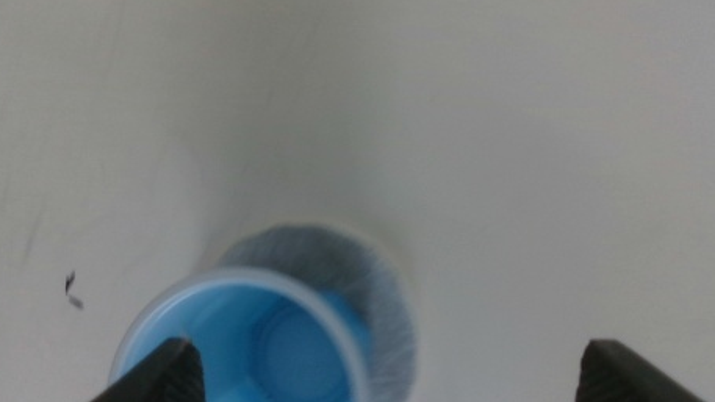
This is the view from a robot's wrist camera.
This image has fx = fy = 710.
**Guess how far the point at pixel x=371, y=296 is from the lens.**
Roughly 257 millimeters.

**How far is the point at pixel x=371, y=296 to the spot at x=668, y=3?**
Roughly 144 millimeters.

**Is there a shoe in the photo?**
No, there is no shoe in view.

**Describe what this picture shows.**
A blue cup, seen from above, sits on a pale surface partly over a round grey patch, with dark gripper tips at the bottom edge.

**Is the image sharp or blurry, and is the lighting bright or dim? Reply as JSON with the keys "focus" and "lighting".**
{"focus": "blurry", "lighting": "dim"}

